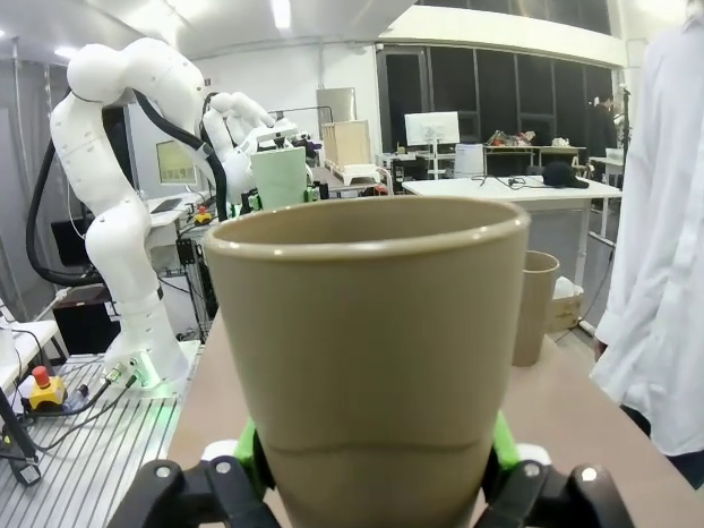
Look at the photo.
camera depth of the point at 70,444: 610 mm.
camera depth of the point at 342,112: 5611 mm.
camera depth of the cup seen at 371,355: 70 mm.
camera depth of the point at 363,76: 5597 mm.
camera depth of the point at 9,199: 2906 mm.
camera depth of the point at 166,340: 822 mm.
